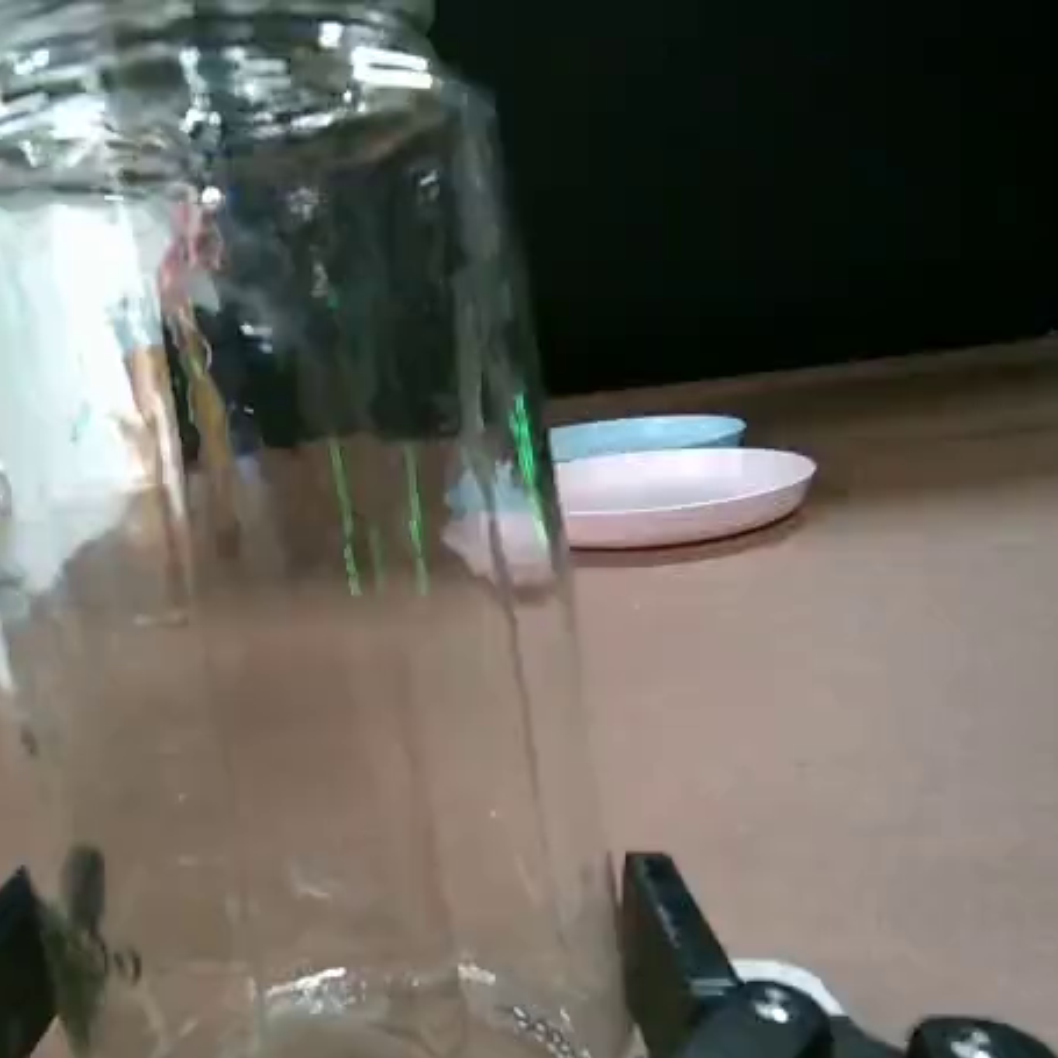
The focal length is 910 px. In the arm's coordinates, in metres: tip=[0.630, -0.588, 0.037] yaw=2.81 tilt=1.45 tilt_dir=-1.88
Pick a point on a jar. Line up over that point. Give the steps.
Jar: pixel (219, 289)
Going straight down, the gripper lands at: (391, 1037)
Error right in the image ≈ 0.003 m
Error up in the image ≈ -0.036 m (measured in the arm's xy plane; from this camera angle, the point appears above the landing spot)
Image right, in the arm's axes = (cos(yaw), sin(yaw)) = (cos(2.81), sin(2.81)) = (-0.946, 0.326)
Image up, in the arm's axes = (-sin(yaw), cos(yaw)) = (-0.326, -0.946)
Move = error right × image right + error up × image up = 0.003 × (-0.946, 0.326) + (-0.036) × (-0.326, -0.946) = (0.009, 0.035) m
Goal = tip + move = (0.630, -0.588) + (0.009, 0.035) = (0.639, -0.553) m
Distance to move = √(0.009² + 0.035²) = 0.036 m
Lined up before the move (within 0.02 m)? 0.036 ≥ 0.02, so no
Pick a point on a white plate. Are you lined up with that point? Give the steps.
White plate: pixel (694, 482)
Going straight down, the gripper lands at: (391, 1037)
Error right in the image ≈ 0.174 m
Error up in the image ≈ 0.408 m
Image right, in the arm's axes = (cos(yaw), sin(yaw)) = (cos(2.81), sin(2.81)) = (-0.946, 0.326)
Image up, in the arm's axes = (-sin(yaw), cos(yaw)) = (-0.326, -0.946)
Move = error right × image right + error up × image up = 0.174 × (-0.946, 0.326) + 0.408 × (-0.326, -0.946) = (-0.298, -0.329) m
Goal = tip + move = (0.630, -0.588) + (-0.298, -0.329) = (0.332, -0.917) m
Distance to move = √((-0.298)² + (-0.329)²) = 0.444 m
Lined up (within 0.02 m)? 0.444 ≥ 0.02, so no
